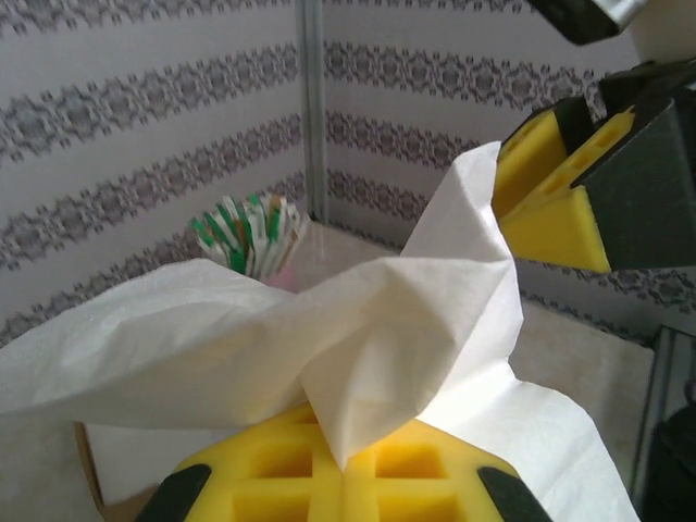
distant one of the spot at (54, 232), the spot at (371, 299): the spot at (54, 232)
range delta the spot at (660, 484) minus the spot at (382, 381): 0.400 metres
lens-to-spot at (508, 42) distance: 0.638 metres
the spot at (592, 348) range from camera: 0.666 metres
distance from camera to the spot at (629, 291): 0.707 metres
